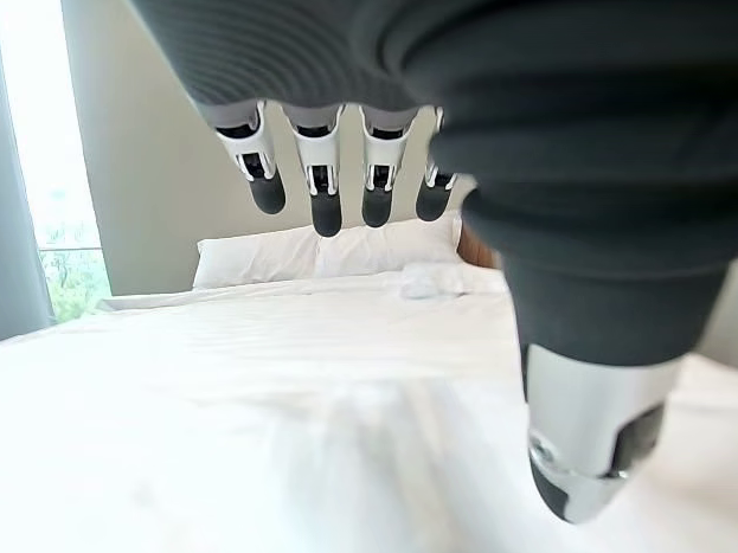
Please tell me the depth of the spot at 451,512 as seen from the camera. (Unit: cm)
approximately 17.8 cm

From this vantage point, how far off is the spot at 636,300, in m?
approximately 0.058 m

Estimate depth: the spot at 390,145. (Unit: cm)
approximately 15.1 cm

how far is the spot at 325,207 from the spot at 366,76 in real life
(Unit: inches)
approximately 4.4 in

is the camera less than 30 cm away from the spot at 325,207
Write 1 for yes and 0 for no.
1

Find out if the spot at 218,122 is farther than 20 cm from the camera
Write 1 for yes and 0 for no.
0

